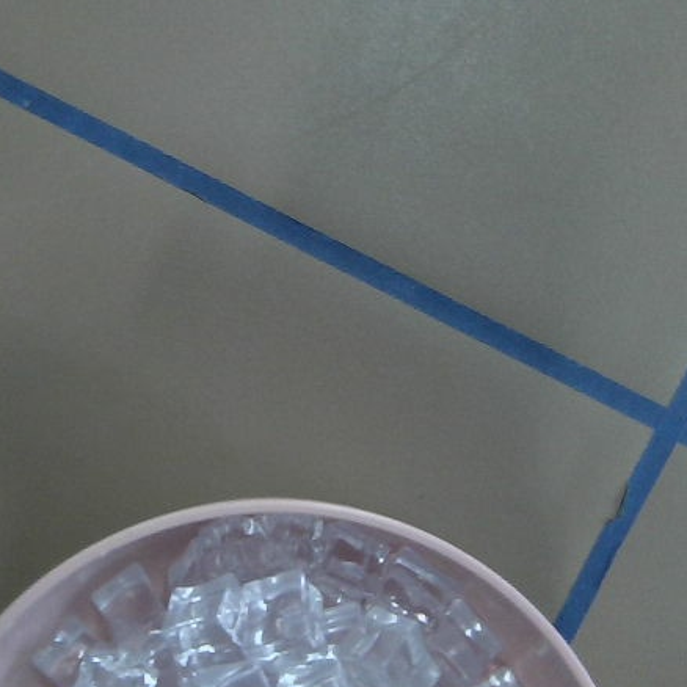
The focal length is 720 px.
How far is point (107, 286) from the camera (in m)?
0.292
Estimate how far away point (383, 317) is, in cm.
29.1
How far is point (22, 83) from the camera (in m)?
0.291
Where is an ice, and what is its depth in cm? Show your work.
Pixel: (129, 603)
Edges: (114, 577), (145, 635)
Apparent span = √((145 − 114)² + (635 − 577)²) = 66 px
True span ≈ 2.4 cm
Depth = focal length × true span ÷ apparent span = 720 × 2.4 ÷ 66 = 26.2 cm
